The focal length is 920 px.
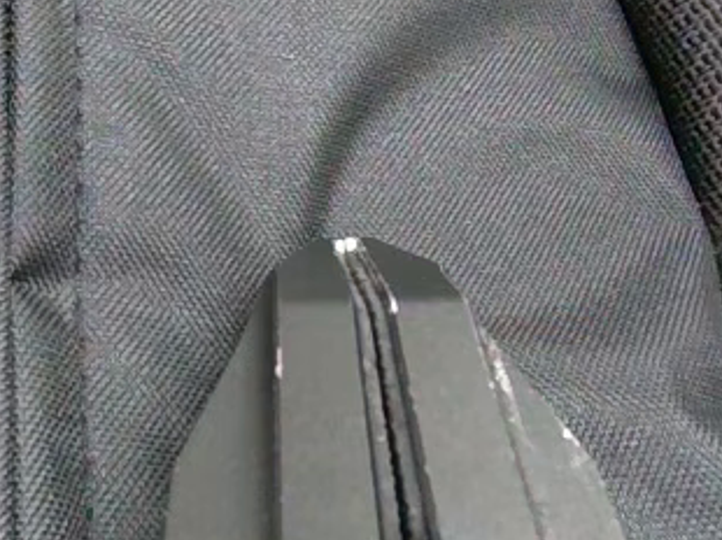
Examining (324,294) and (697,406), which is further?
(697,406)

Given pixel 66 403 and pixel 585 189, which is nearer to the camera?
pixel 66 403

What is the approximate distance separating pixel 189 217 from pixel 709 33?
0.079 metres

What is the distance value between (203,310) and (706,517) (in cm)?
5.6

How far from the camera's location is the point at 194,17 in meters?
0.112

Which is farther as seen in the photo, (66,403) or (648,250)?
(648,250)

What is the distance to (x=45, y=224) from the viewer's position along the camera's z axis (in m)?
0.090

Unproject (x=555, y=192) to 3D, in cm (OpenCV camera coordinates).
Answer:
(2.5, -1.0, 12.2)

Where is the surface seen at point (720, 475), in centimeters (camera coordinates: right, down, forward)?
(3.8, 2.2, 10.6)

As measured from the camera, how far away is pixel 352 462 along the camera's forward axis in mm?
65

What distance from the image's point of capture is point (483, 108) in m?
0.123

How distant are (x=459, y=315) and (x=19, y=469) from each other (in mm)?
40

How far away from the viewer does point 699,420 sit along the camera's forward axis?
0.359ft

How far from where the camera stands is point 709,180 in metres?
0.132

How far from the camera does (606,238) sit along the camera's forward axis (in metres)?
0.122

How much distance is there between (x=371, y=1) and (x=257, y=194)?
0.039m

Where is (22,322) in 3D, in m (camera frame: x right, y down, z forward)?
(-0.032, 0.005, 0.084)

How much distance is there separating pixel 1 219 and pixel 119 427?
0.080 feet

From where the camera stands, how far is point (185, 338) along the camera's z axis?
0.091 m

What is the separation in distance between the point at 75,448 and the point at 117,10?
0.053 m

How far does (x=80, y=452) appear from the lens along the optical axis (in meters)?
0.080
